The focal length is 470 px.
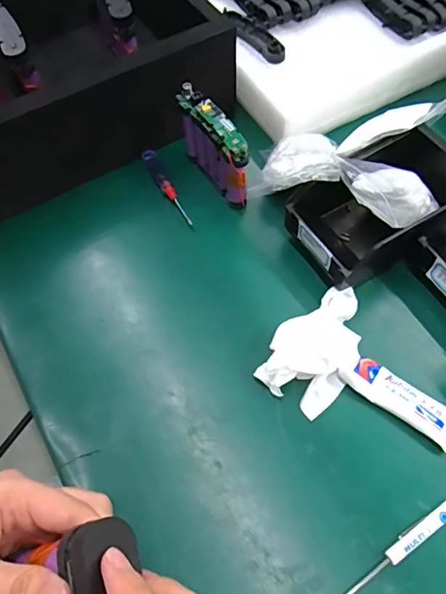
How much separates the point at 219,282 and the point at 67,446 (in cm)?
21.7

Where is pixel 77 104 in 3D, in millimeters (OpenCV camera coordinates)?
(-154, -203, 501)

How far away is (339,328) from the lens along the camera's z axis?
44.2 cm

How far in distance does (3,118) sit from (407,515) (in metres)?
0.514

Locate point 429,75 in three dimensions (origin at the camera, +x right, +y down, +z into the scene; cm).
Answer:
(26.4, -28.2, 60.4)

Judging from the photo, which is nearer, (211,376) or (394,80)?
(211,376)

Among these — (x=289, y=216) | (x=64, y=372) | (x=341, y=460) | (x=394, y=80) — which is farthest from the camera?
(x=394, y=80)

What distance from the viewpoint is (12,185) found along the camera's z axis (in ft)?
1.787

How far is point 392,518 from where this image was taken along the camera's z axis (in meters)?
0.382

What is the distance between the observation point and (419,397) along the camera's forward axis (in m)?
0.417

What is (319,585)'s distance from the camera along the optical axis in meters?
0.360

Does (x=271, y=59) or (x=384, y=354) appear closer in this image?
(x=384, y=354)

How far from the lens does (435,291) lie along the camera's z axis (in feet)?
1.565

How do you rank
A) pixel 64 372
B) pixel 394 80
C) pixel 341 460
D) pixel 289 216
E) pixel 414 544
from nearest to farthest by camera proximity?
pixel 414 544, pixel 341 460, pixel 64 372, pixel 289 216, pixel 394 80

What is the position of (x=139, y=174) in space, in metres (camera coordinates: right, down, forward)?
(-0.103, -0.150, 0.580)

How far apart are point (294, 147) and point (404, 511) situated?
0.363 metres

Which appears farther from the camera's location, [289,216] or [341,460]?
[289,216]

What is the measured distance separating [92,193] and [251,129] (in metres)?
0.219

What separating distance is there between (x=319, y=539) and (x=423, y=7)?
676 mm

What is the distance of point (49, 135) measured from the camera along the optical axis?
0.514 metres

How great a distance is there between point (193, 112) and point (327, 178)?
165 millimetres

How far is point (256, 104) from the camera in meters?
0.557

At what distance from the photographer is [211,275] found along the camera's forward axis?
1.666 feet
